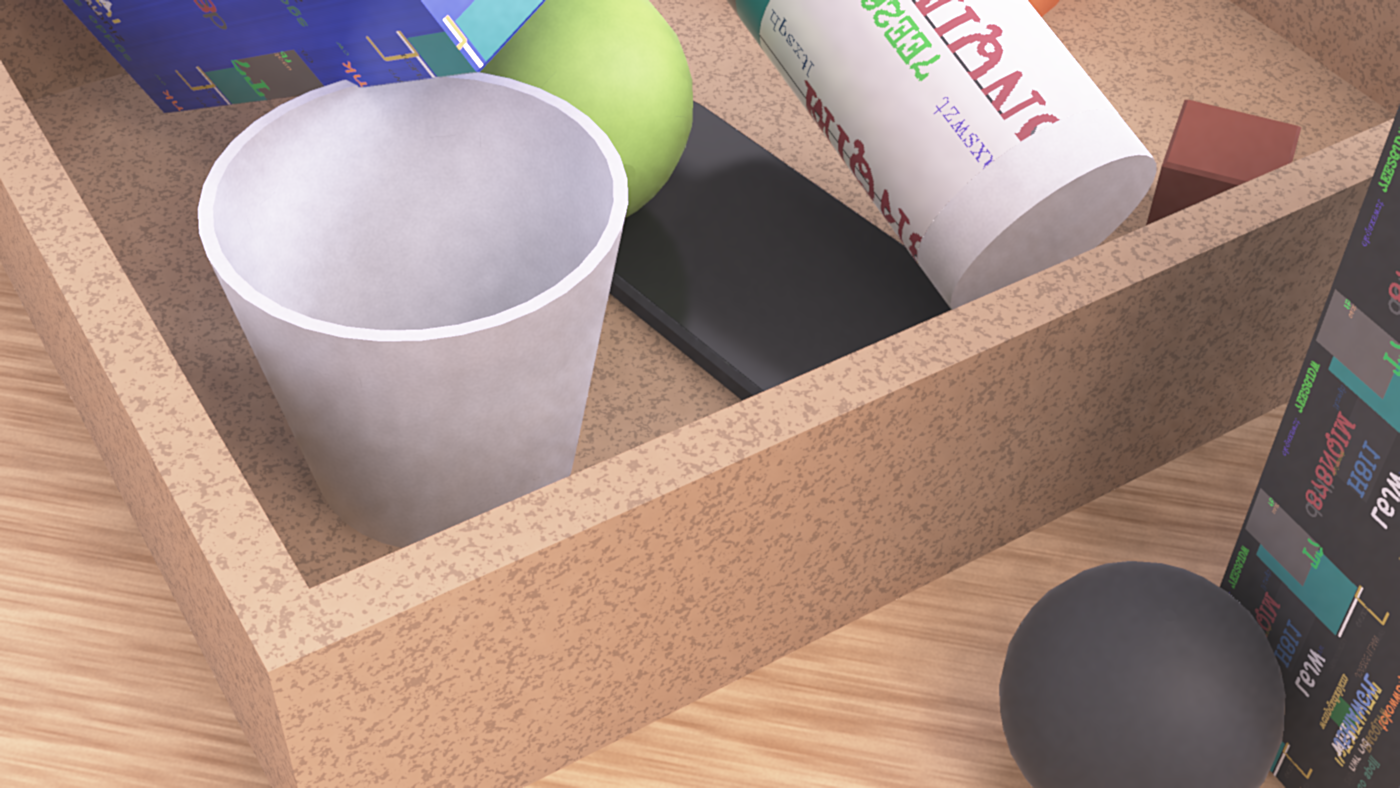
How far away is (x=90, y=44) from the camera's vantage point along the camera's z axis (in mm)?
536

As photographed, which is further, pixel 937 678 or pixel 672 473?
pixel 937 678

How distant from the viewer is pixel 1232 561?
0.371 m

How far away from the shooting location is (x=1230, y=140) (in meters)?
0.484

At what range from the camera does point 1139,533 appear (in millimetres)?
431

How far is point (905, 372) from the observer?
36.2 centimetres

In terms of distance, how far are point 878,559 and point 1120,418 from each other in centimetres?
7.0

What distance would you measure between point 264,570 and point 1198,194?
27.8 cm

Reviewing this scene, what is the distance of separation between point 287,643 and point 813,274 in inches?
8.28

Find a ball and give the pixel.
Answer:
(1141, 684)

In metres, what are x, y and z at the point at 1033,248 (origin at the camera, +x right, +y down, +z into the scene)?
(0.084, -0.037, 0.445)

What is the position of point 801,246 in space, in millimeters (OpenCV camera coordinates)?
(28, -40, 486)

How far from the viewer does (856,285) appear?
0.475 meters

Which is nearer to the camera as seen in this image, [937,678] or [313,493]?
[937,678]

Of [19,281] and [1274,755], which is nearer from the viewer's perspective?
[1274,755]

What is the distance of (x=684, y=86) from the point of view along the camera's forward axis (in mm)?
458

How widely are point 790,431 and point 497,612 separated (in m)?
0.067

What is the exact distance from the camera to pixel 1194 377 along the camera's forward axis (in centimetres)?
42.6
